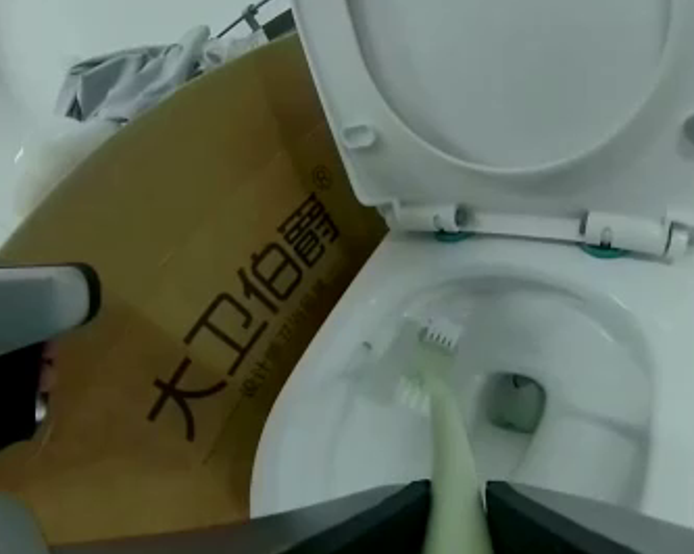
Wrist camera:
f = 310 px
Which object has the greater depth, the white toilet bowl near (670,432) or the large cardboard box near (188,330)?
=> The large cardboard box
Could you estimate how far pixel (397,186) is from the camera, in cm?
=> 33 cm
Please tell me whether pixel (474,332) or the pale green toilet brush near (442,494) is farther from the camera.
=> Pixel (474,332)
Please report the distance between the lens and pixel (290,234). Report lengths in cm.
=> 43 cm
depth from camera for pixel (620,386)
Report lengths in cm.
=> 21 cm
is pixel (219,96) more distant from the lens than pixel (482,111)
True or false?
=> True
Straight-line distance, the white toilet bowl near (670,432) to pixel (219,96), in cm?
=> 51 cm
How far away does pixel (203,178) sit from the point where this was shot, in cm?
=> 35 cm
